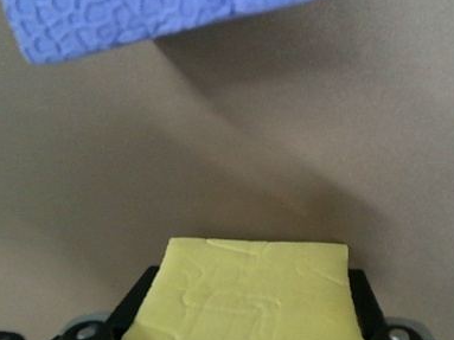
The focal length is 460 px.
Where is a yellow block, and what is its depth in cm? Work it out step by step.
Pixel: (242, 326)
Endpoints: (133, 324), (357, 324)
Apparent size = 357 - 133 = 224 px
Actual size ~ 5.8 cm
Depth = focal length * actual size / apparent size = 460 * 5.8 / 224 = 11.9 cm
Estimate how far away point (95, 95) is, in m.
0.15
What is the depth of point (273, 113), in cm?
14.8
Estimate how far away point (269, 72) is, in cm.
14.4
